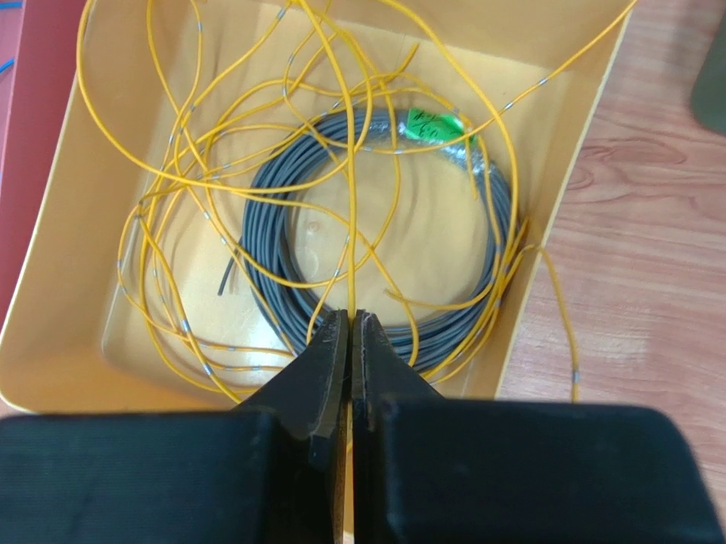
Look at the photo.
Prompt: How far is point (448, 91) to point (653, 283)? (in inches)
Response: I get 4.8 in.

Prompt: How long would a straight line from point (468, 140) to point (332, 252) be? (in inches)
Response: roughly 3.0 in

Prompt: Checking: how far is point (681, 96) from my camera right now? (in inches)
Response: About 8.2 in.

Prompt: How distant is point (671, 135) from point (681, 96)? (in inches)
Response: I'd say 0.7 in.

